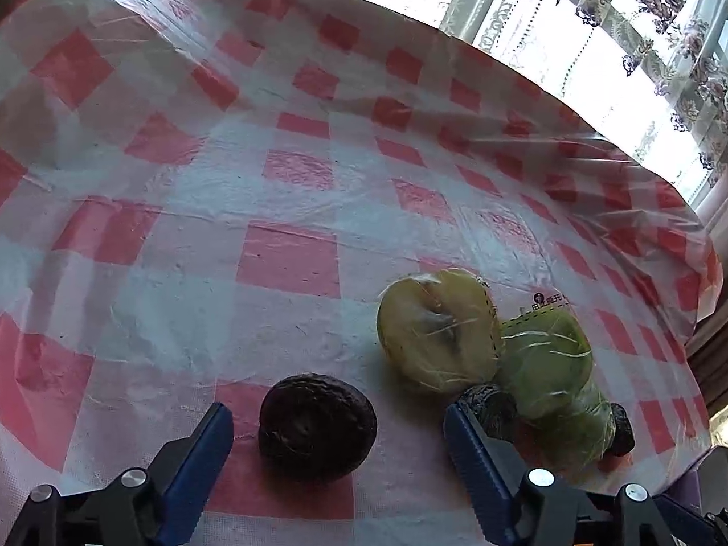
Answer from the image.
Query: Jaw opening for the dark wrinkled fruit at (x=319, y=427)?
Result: Around 4.1 centimeters across.
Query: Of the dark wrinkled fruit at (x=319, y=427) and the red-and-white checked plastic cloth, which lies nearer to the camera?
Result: That's the dark wrinkled fruit.
